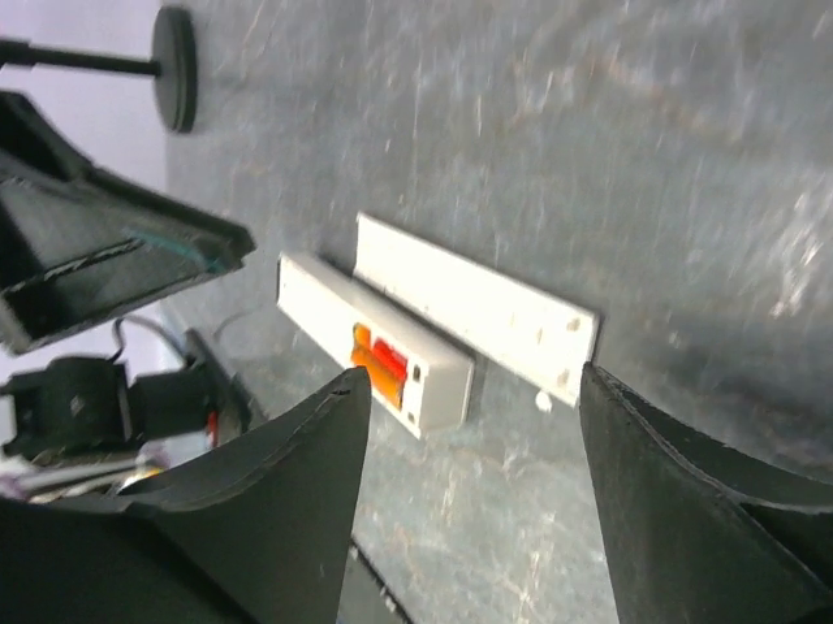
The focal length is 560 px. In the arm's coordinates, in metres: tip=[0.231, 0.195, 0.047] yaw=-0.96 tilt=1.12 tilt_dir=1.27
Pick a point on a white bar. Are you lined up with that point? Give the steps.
White bar: pixel (517, 324)
Where the gripper would land if lowered straight down: (572, 361)
Error right in the image ~ -0.025 m
Error up in the image ~ 0.009 m
Image right, in the arm's axes = (cos(yaw), sin(yaw)) = (cos(-0.96), sin(-0.96)) = (0.574, -0.819)
Image up, in the arm's axes = (-sin(yaw), cos(yaw)) = (0.819, 0.574)
Move = error right * image right + error up * image up = -0.025 * (0.574, -0.819) + 0.009 * (0.819, 0.574) = (-0.007, 0.026) m
Goal = tip + move = (0.231, 0.195) + (-0.007, 0.026) = (0.224, 0.221) m
Length of the move = sqrt((-0.007)**2 + 0.026**2) = 0.027 m
Lined up (within 0.02 m)? 0.027 >= 0.02, so no
